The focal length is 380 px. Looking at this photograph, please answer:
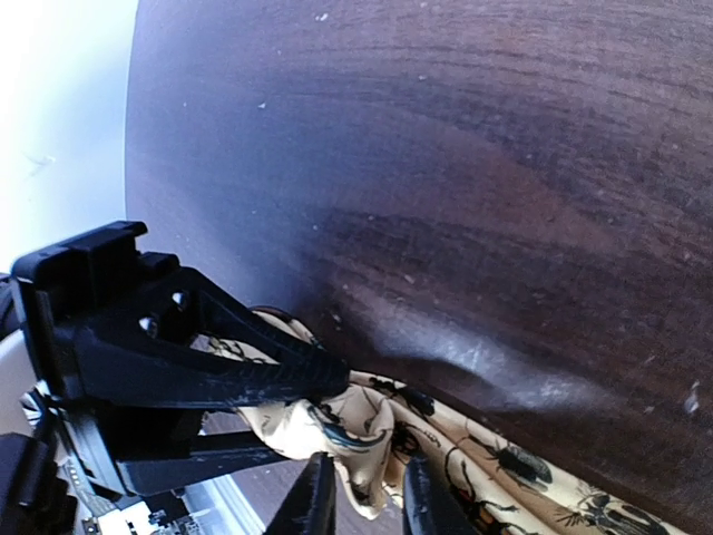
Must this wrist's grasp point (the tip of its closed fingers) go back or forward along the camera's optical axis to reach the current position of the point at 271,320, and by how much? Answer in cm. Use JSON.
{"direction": "forward", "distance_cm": 5.3}

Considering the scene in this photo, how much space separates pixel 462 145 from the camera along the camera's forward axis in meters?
0.078

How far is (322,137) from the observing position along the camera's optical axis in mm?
114

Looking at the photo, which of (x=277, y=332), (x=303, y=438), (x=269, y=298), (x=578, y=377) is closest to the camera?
(x=578, y=377)

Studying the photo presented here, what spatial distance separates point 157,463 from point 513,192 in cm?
12.8

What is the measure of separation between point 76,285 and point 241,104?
0.105 meters

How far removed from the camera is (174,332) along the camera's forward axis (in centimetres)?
11.8

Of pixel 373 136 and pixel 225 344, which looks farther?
pixel 225 344

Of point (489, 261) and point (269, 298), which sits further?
point (269, 298)

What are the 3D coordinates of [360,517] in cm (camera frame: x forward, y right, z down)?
(13.3, -0.1, 10.5)

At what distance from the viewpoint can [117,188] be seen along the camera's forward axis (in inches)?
20.54

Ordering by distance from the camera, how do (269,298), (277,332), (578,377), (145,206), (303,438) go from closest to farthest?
(578,377) < (303,438) < (277,332) < (269,298) < (145,206)

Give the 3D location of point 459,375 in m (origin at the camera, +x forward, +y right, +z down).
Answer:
(0.088, 0.024, 0.027)

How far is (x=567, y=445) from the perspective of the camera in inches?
2.65

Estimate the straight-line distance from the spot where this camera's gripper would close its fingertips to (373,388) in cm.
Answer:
2.4

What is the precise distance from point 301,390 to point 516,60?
97 millimetres

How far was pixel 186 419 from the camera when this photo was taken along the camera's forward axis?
12.3 centimetres

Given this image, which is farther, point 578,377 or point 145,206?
point 145,206

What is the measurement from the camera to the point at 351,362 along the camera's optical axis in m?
0.120

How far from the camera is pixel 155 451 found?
4.05 inches

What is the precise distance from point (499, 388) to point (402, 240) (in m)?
0.044

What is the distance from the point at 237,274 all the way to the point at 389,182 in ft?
0.368

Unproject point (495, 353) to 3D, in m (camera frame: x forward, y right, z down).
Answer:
(0.080, 0.030, 0.020)

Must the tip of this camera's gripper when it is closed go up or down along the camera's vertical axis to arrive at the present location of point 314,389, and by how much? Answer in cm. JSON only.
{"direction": "up", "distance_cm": 2.0}

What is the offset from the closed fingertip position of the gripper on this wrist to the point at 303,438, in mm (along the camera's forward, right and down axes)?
(5, -18, -6)

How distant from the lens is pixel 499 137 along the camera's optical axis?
7.1cm

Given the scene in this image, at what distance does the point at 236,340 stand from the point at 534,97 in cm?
11.8
